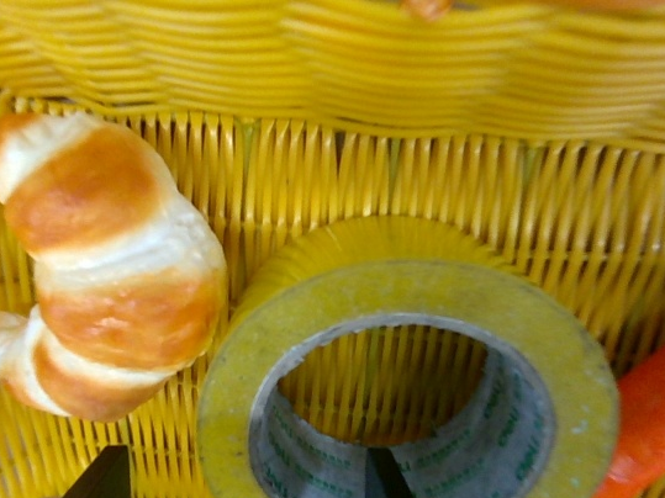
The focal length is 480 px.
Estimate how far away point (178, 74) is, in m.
0.128
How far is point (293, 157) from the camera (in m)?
0.155
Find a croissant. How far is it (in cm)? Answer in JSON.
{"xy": [99, 264], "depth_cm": 12.3}
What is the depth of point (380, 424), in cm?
18.7
